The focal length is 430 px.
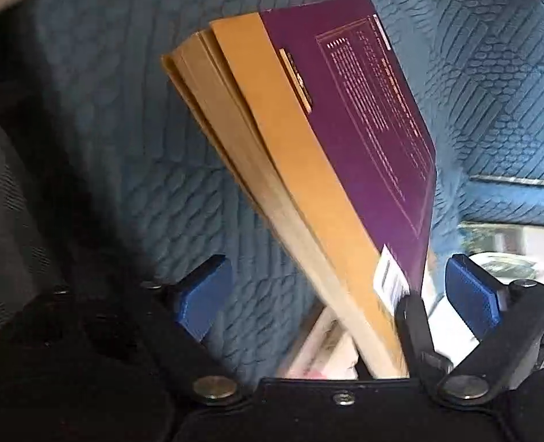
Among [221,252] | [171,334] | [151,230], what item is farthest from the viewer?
[221,252]

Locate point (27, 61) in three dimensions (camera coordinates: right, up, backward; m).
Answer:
(-0.096, 0.056, -0.138)

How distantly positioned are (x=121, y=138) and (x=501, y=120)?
1.360ft

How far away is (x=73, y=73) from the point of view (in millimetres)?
152

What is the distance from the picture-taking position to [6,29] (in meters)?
0.130

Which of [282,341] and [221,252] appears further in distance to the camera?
[282,341]

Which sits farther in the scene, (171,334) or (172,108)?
(172,108)

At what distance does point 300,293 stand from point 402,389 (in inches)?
9.60

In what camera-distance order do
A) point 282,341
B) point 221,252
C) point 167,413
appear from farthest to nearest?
point 282,341
point 221,252
point 167,413

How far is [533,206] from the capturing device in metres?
0.455

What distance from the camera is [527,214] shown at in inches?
18.56

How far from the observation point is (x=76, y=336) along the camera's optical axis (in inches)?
3.00

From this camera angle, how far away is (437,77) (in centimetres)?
40.1

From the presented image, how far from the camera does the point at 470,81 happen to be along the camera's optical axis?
1.361 feet

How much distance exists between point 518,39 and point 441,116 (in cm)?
11.8

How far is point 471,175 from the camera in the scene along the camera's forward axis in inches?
19.58

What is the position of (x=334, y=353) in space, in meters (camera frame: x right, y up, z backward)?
(0.045, -0.103, -0.322)

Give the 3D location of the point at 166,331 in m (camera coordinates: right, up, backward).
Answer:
(-0.022, -0.023, -0.084)

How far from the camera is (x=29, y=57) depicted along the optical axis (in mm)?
138

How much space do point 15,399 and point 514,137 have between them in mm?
504

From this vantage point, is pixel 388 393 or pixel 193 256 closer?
pixel 388 393

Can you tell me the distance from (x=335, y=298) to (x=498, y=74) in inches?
14.97

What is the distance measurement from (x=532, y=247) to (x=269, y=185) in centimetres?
52.8
